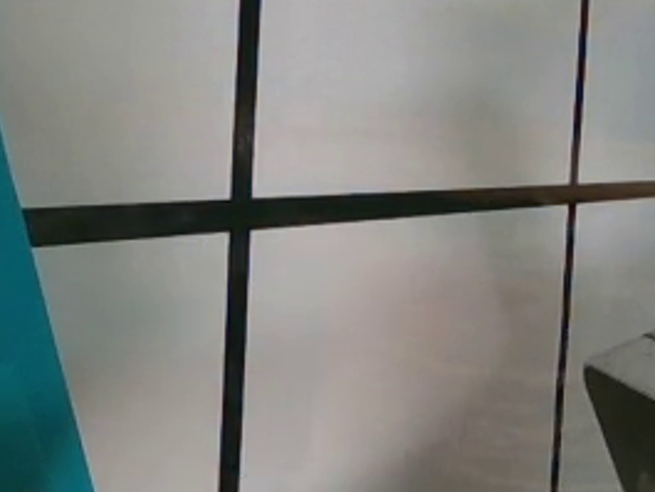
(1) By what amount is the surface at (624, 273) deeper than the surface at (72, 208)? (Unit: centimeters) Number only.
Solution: 12.8
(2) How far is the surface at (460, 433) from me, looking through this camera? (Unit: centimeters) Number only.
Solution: 17.4
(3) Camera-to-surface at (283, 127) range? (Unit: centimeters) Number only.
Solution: 12.6
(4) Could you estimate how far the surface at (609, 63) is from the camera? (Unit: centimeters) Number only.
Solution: 20.9
